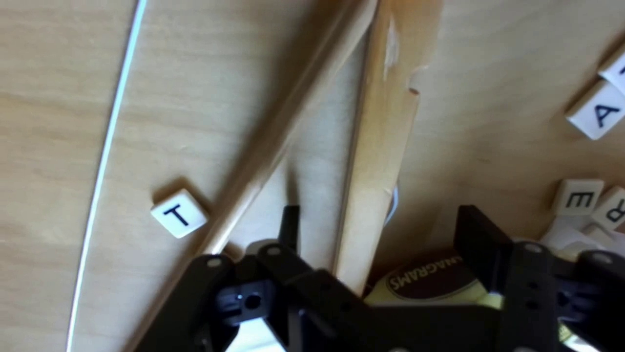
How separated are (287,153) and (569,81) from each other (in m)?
0.113

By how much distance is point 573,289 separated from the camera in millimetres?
113

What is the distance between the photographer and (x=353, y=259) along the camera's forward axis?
16.4 centimetres

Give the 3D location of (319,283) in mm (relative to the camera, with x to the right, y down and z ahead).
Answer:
(1, 28, 95)

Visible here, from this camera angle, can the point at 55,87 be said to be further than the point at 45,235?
No

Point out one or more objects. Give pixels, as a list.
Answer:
- brown coat hanger (373,181)

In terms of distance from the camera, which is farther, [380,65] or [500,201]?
[500,201]

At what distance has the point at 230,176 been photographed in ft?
0.505

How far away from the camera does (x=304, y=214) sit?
166 millimetres

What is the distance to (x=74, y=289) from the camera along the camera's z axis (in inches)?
7.26

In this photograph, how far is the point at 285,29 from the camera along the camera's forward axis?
0.125 metres

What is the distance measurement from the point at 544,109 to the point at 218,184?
13.7 cm

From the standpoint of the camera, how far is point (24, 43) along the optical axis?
4.88 inches

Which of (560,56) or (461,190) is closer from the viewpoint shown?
(560,56)

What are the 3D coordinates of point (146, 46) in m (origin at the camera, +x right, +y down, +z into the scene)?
(-0.059, -0.046, 0.126)

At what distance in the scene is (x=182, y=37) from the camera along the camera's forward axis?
12.5 centimetres

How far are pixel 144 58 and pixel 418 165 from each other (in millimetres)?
115

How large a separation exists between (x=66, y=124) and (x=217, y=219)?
0.230 ft
